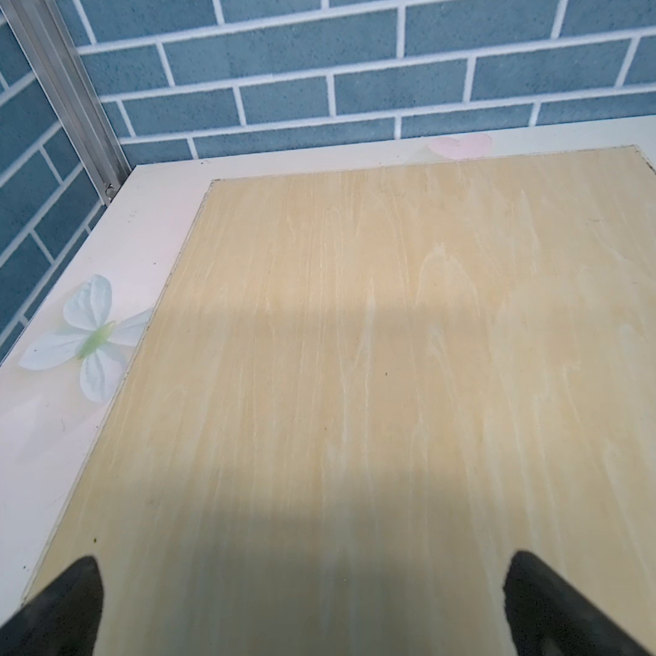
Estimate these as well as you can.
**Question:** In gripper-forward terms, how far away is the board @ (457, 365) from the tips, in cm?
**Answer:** 10.3 centimeters.

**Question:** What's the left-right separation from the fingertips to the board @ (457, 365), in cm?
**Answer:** Right by 7.3 centimeters.

